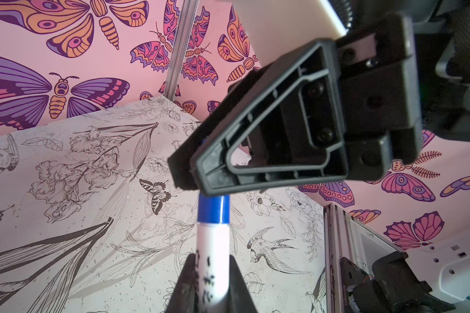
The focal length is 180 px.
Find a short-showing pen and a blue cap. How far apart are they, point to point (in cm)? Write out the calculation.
Short-showing pen: at (211, 264), depth ~ 7.0 cm
Blue cap: at (213, 206), depth ~ 7.5 cm
Offset in the image plane ~ 1.9 cm
Depth offset = 7.5 - 7.0 = 0.5 cm
Straight-line distance = sqrt(offset in the image plane**2 + depth offset**2) = sqrt(1.9**2 + 0.5**2) = 2.0 cm
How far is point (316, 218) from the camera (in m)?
0.562
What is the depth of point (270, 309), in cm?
32.9
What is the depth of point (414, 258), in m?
0.311
